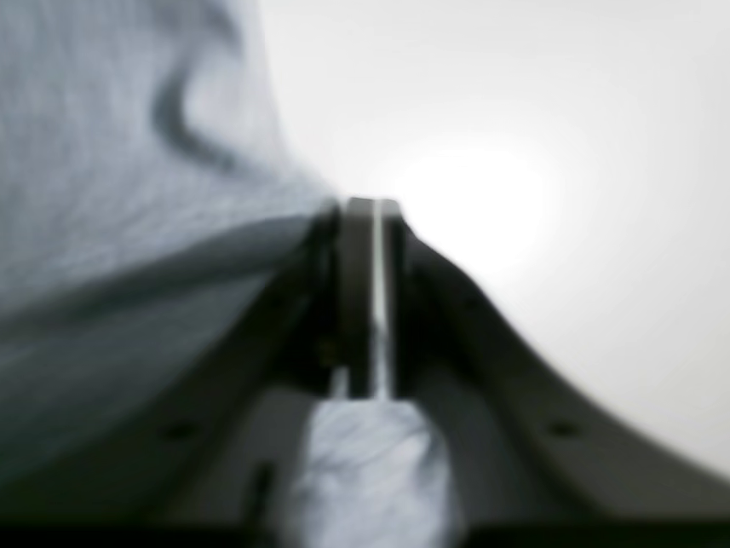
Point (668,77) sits 10.9 inches from the camera.
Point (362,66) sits 7.2 inches from the camera.
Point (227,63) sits 6.2 inches from the camera.
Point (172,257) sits 5.7 inches from the camera.
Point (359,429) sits 6.5 inches from the camera.
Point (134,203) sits 5.5 inches from the camera.
